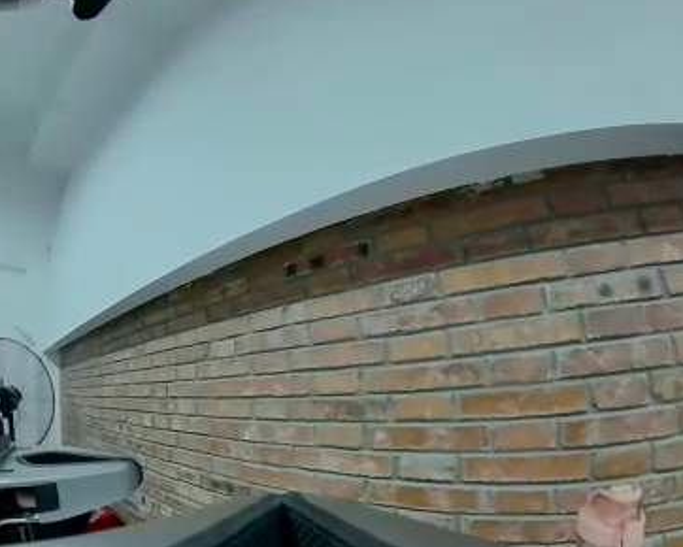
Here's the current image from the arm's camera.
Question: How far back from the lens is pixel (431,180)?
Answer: 56.6 cm from the camera.

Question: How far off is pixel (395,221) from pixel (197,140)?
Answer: About 73.6 cm apart.

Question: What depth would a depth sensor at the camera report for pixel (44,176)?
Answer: Approximately 192.6 cm.

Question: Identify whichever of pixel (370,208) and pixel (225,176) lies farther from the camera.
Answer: It would be pixel (225,176).

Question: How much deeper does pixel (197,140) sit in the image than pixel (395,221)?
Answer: 23.9 cm more distance.

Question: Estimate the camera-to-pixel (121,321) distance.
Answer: 114.8 cm, roughly.

